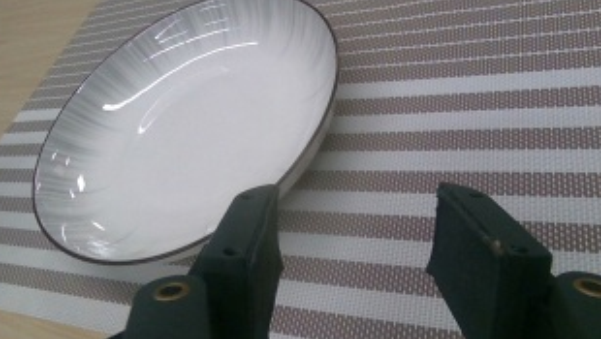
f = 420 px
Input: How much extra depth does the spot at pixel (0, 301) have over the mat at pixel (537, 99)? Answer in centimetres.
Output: 5.6 centimetres
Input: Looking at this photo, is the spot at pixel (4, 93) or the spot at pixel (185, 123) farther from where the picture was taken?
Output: the spot at pixel (4, 93)
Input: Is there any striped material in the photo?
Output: Yes, there is.
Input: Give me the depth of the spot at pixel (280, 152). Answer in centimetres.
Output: 22.9 centimetres
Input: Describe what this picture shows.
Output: A shallow white dish with a dark rim sits on a brown and white striped placemat, with two dark gripper fingers at the bottom of the view.
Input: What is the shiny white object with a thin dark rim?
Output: It is a shallow ceramic dish.
